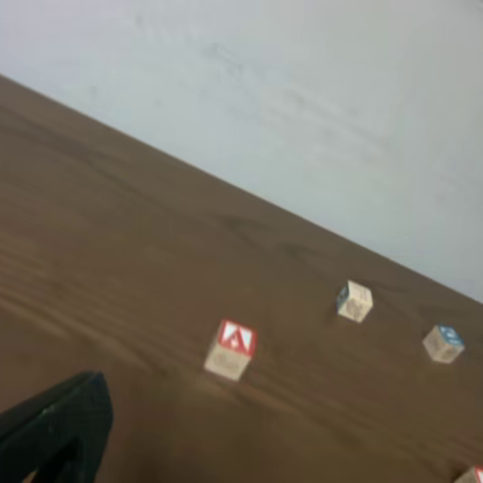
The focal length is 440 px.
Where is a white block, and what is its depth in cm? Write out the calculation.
Pixel: (442, 342)
Opposite edges: (431, 332), (455, 357)
Size in the image = √((455 - 431)² + (357 - 332)²) = 35 px
True size ≈ 3.9 cm
Distance = focal length · true size / size in the image = 440 · 3.9 / 35 = 49.0 cm
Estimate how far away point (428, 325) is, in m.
0.568
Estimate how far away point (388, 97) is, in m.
0.592
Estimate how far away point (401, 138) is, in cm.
61.6
